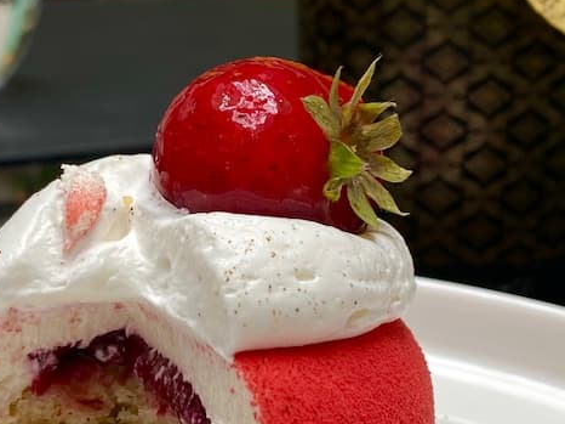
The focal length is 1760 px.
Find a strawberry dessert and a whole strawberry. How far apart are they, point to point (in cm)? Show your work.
Strawberry dessert: pixel (188, 356), depth ~ 25.4 cm
Whole strawberry: pixel (277, 145), depth ~ 23.9 cm
Gap in the image plane ~ 3.2 cm
Depth gap = 25.4 - 23.9 = 1.5 cm
Total distance = sqrt(gap in the image plane**2 + depth gap**2) = sqrt(3.2**2 + 1.5**2) = 3.5 cm
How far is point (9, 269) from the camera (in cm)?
24.9
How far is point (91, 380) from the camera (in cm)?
27.7
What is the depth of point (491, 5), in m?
0.299
